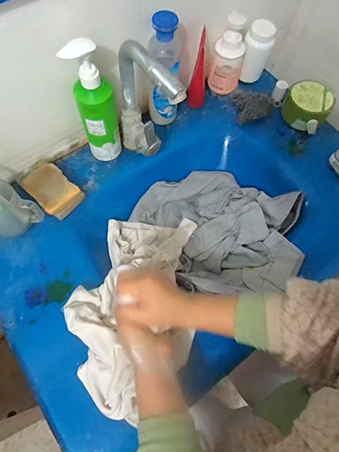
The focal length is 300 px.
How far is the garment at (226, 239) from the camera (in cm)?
63.7
